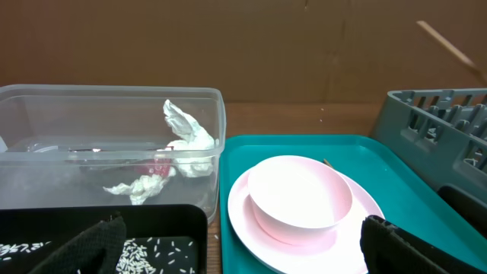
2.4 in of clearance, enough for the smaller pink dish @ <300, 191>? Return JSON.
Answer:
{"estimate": false}
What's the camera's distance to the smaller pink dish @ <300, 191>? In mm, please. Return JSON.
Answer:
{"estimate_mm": 321}
